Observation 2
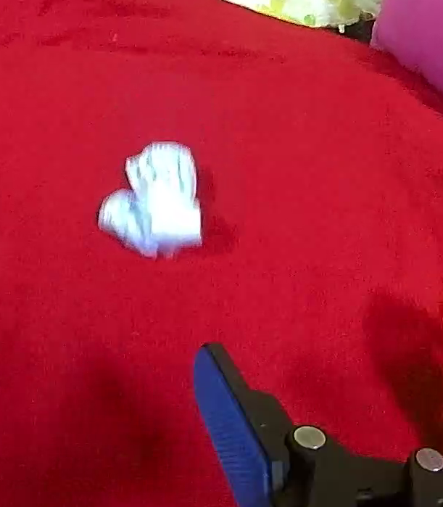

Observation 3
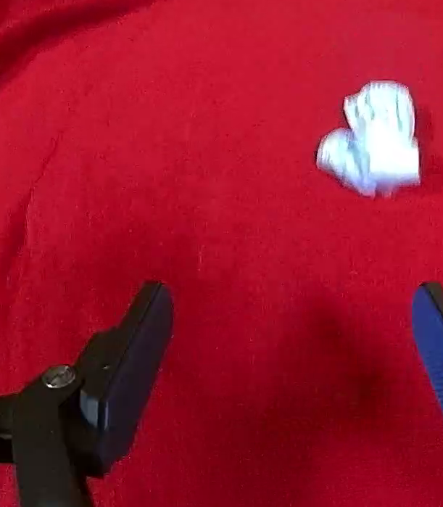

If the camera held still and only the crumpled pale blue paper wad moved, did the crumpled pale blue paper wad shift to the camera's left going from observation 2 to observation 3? No
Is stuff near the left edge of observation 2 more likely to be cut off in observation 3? No
